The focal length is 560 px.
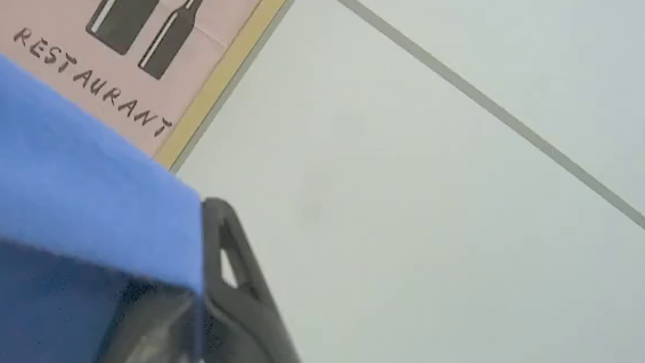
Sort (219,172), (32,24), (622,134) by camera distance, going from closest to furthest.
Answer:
(32,24) → (219,172) → (622,134)

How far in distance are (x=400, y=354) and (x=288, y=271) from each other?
8.65 inches

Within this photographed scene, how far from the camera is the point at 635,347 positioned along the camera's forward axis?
3.245ft

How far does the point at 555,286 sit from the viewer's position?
0.928 meters

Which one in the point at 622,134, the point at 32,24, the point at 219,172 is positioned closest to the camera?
the point at 32,24

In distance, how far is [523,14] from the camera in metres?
0.800

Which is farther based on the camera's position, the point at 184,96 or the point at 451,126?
the point at 451,126

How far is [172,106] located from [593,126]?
596 mm

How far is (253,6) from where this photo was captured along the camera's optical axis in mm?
541

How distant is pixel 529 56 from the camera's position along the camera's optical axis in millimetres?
818

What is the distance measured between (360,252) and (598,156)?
34.8cm

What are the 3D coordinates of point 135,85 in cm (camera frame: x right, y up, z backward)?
(-18.4, 9.6, -53.6)

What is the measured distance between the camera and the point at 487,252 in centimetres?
88.8

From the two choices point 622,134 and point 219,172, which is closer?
point 219,172

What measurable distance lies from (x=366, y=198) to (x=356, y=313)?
0.178m

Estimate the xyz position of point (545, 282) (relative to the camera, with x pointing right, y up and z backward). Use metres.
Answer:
(0.313, -0.146, -0.924)

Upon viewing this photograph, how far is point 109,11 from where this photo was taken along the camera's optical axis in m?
0.511

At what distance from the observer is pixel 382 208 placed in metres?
0.833

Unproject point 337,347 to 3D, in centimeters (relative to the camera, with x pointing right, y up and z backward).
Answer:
(1.9, -24.8, -88.1)

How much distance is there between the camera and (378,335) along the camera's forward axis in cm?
89.0

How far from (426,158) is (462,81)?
0.111 metres

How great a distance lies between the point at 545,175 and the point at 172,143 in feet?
1.793
